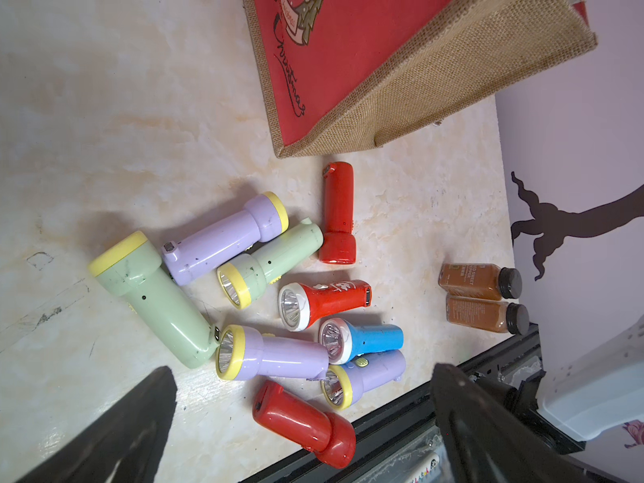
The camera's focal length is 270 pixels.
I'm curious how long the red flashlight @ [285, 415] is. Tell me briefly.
Best guess, 0.127 metres.
